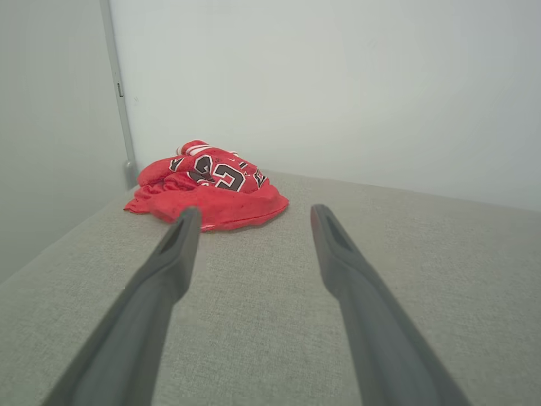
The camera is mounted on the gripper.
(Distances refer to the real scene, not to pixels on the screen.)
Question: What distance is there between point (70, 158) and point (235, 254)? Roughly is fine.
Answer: 552mm.

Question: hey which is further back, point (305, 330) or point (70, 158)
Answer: Point (70, 158).

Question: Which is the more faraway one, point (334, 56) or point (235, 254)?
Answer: Point (334, 56).

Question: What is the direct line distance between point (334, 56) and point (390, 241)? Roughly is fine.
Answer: 448mm.

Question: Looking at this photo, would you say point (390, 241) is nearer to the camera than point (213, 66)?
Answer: Yes.

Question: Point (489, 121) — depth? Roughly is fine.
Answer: 589mm.

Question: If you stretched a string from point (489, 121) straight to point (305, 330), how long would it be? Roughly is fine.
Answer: 638mm.

